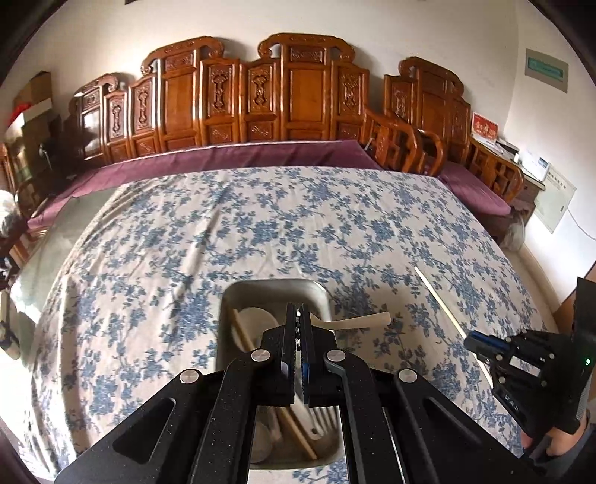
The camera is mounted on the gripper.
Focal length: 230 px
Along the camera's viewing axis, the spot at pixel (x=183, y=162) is 920 millimetres out.
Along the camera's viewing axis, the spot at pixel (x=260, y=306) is 285 millimetres out.
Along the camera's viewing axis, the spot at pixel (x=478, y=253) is 405 millimetres out.
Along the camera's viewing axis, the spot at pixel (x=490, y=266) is 379 millimetres out.
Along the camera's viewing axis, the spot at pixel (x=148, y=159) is 981 millimetres out.
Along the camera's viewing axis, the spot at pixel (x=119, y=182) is 812 millimetres out.
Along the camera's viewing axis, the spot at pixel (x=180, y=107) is 951 millimetres out.
